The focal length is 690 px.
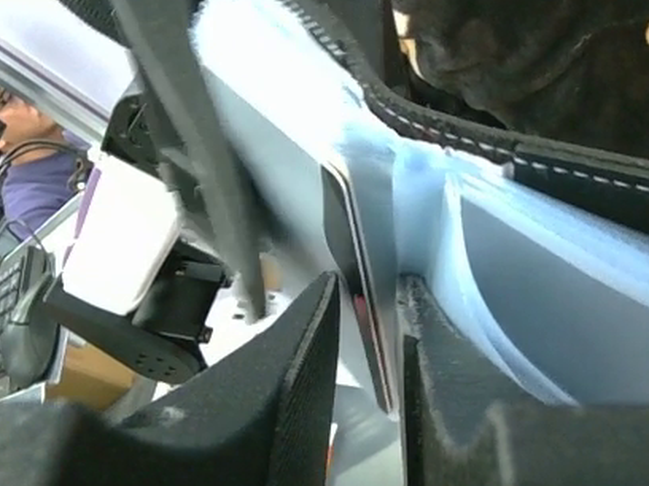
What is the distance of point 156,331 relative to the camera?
0.52 m

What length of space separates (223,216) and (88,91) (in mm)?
625

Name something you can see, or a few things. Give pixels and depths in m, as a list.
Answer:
- grey card (353, 240): 0.150 m

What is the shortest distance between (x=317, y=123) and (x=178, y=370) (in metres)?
0.40

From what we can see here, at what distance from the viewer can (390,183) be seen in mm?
143

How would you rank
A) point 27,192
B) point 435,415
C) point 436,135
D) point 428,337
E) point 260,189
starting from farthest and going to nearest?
point 27,192, point 260,189, point 436,135, point 428,337, point 435,415

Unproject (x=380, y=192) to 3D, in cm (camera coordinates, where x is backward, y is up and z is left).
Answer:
(-14.4, 1.1, -1.2)

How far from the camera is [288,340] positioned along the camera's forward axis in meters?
0.10

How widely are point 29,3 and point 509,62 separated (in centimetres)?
47.3

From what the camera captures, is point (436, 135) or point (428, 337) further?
point (436, 135)

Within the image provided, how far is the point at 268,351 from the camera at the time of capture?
0.10 metres

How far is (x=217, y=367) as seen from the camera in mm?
96

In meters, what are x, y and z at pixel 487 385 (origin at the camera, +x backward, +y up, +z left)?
(-0.085, -0.018, -0.021)

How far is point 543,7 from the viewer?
1.345 ft

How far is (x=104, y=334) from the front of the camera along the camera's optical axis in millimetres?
505

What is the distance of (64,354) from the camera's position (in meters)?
0.61

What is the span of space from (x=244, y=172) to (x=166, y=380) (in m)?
0.38

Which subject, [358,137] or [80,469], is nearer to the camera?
[80,469]
